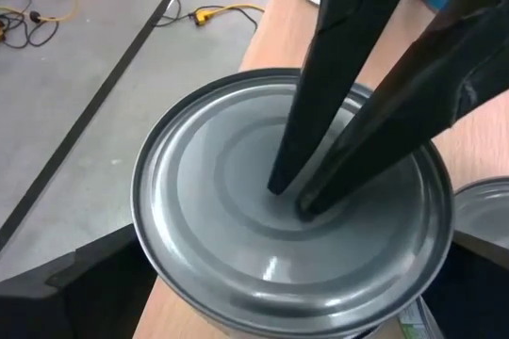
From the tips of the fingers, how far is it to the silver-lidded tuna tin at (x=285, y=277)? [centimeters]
3.6 centimetres
